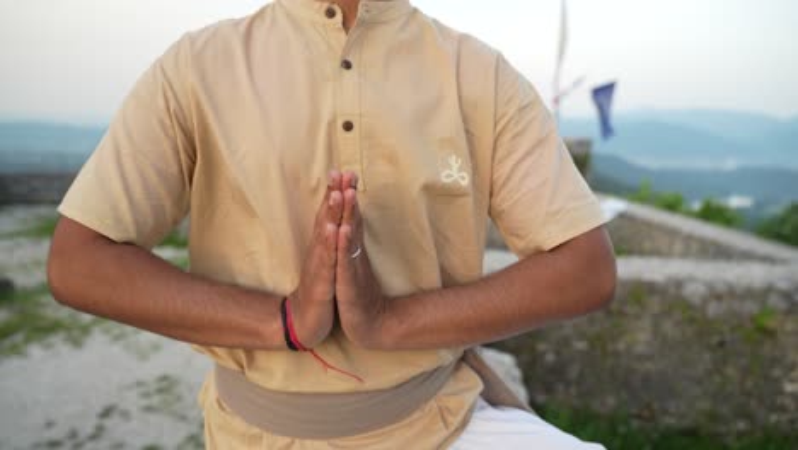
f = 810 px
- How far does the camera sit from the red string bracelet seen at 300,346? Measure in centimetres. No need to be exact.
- Approximately 92 cm.
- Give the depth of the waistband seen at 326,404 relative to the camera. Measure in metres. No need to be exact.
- Approximately 1.01 m.
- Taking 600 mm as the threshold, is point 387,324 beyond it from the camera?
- Yes.
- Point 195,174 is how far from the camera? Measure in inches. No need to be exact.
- Approximately 38 in.
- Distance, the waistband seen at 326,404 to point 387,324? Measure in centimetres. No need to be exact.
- Approximately 14 cm.
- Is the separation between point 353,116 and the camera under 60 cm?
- No.
